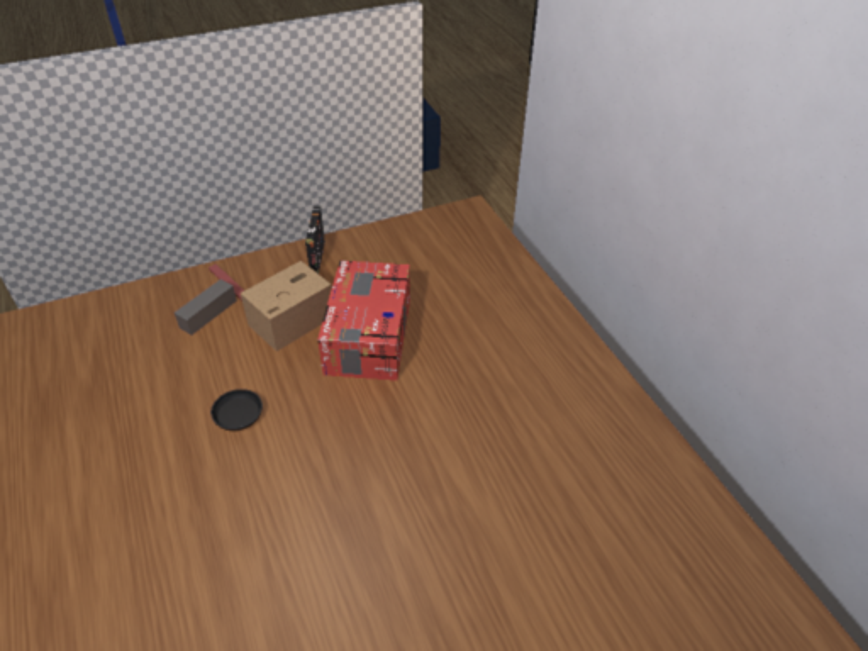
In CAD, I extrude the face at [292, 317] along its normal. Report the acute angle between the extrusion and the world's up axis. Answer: 89 degrees
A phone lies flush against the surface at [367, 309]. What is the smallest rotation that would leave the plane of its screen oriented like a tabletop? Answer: 0 degrees
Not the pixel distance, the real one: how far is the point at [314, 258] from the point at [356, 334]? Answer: 22 centimeters
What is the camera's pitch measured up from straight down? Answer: 45 degrees
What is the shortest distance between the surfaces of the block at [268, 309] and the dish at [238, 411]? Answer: 9 centimeters
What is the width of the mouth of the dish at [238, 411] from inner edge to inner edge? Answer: 6 centimeters
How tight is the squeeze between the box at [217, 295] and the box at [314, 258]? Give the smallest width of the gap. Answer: 12 centimeters
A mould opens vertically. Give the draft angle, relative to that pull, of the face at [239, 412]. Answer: 89 degrees
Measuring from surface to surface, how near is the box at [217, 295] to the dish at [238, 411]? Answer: 15 centimeters
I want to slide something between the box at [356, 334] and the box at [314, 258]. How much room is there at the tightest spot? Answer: 6 centimeters
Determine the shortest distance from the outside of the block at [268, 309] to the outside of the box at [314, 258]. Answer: 4 centimeters
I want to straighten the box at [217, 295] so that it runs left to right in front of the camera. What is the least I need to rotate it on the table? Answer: 56 degrees
